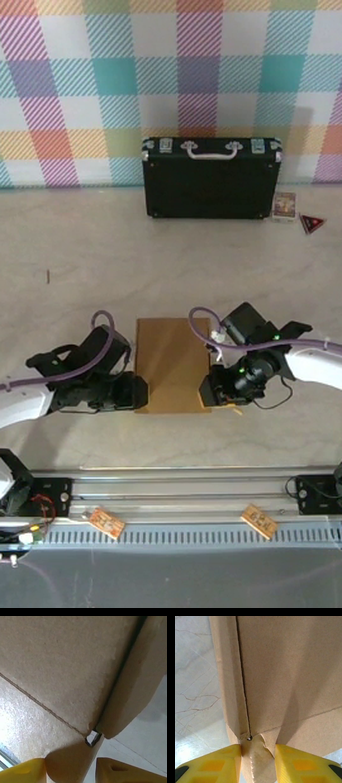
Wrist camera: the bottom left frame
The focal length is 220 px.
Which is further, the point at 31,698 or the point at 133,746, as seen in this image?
the point at 133,746

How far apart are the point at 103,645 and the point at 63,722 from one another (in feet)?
0.100

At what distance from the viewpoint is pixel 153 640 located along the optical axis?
0.164 feet

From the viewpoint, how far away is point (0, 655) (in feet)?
0.253

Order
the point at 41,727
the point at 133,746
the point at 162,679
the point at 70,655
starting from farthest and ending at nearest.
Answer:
1. the point at 133,746
2. the point at 162,679
3. the point at 41,727
4. the point at 70,655

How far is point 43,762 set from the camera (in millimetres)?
86

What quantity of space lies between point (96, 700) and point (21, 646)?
0.030m

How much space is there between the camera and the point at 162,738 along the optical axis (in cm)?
11.7

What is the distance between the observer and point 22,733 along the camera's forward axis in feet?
0.301

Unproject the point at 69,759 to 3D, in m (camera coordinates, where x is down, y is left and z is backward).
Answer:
(0.022, 0.005, -0.081)

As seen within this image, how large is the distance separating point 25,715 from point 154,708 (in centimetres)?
6.3

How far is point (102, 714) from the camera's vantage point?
6.5cm

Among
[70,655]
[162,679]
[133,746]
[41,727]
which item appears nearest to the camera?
[70,655]

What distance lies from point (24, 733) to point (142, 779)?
0.047m

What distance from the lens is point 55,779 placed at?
0.093 metres

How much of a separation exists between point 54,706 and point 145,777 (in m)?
0.038

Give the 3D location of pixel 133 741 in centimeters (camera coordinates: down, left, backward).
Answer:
(2.3, -2.8, -12.7)

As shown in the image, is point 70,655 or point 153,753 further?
point 153,753

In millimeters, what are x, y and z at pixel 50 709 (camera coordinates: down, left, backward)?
(3, 11, -74)

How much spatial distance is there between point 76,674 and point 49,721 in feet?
0.077

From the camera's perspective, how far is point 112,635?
5.1 centimetres

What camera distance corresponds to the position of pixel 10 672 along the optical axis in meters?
0.078
